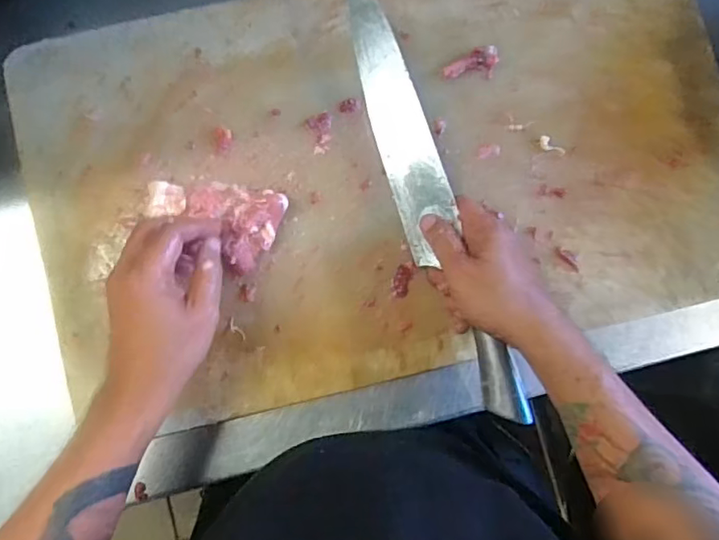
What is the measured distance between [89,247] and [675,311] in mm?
504

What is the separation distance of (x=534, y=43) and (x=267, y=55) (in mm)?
231

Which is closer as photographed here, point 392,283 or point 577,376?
point 577,376

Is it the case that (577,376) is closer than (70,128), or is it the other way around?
(577,376)

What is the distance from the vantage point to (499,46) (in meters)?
0.496

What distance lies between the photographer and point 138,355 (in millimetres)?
365

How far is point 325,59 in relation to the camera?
1.605 feet

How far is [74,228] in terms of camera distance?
45.8 cm

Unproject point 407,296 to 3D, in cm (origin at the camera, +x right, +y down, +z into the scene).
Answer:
(3.9, 2.2, 47.9)

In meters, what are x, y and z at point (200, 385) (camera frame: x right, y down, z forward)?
(-0.131, 0.095, 0.458)

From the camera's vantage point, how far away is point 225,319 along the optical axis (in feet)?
1.503

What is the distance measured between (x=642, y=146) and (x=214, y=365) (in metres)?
0.409

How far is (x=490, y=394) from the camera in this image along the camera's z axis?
17.97 inches

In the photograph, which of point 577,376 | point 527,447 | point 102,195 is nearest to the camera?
point 577,376

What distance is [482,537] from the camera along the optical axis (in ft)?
0.998

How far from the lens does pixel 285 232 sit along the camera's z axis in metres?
0.472

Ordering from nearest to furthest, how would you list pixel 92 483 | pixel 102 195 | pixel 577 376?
pixel 92 483 < pixel 577 376 < pixel 102 195

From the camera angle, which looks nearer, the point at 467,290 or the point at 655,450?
the point at 655,450

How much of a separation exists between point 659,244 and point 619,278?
4.3 cm

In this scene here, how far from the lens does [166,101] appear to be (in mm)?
471

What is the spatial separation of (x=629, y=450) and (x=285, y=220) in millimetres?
295

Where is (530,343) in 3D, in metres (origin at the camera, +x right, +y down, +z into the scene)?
(0.115, 0.050, 0.395)

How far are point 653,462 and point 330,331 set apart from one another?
0.785 feet
